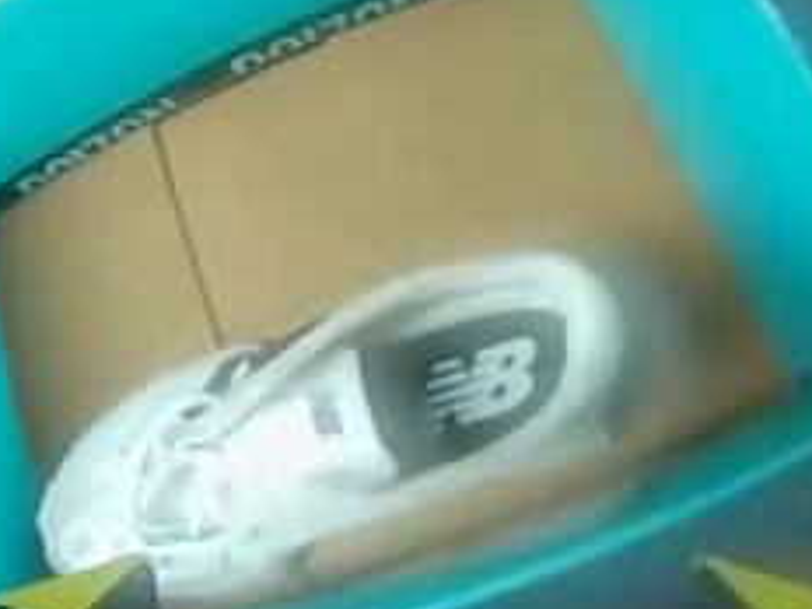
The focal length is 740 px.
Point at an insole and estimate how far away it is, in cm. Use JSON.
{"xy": [449, 390], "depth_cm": 27.6}
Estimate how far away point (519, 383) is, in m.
0.275
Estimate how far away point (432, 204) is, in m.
0.367
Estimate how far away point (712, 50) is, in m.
0.256
